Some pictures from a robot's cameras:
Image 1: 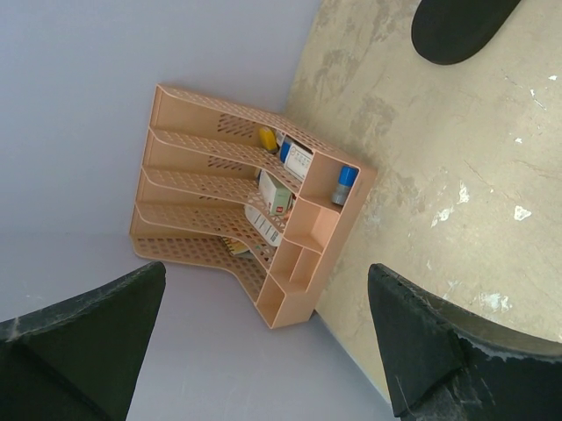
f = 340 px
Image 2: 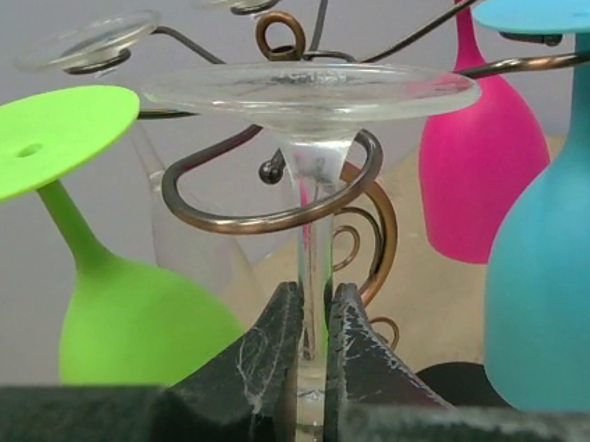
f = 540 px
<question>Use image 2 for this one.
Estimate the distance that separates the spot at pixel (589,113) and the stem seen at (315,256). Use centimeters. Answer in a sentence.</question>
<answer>It's about 12.7cm.</answer>
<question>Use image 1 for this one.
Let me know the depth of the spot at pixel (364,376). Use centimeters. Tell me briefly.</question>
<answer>57.4cm, roughly.</answer>
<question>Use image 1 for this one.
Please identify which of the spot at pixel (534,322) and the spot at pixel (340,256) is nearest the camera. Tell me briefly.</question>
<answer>The spot at pixel (534,322), by the look of it.</answer>
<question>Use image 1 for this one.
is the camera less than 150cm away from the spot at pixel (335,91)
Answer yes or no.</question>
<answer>yes</answer>
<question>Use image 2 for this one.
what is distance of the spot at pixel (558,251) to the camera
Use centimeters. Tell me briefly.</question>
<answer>Maybe 18.8cm.</answer>
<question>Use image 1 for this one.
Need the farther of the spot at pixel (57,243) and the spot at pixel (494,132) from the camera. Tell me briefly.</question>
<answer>The spot at pixel (57,243), I'd say.</answer>
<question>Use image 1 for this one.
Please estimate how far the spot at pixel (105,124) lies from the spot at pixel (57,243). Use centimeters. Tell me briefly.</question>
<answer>About 24.3cm, straight-line.</answer>
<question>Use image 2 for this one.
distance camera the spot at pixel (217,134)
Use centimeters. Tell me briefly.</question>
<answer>63.0cm, roughly.</answer>
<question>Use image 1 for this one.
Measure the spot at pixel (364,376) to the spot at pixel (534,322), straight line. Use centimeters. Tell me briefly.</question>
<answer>Straight line: 28.8cm.</answer>
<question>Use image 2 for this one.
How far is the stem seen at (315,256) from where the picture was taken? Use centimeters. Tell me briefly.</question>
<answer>Around 11.6cm.</answer>
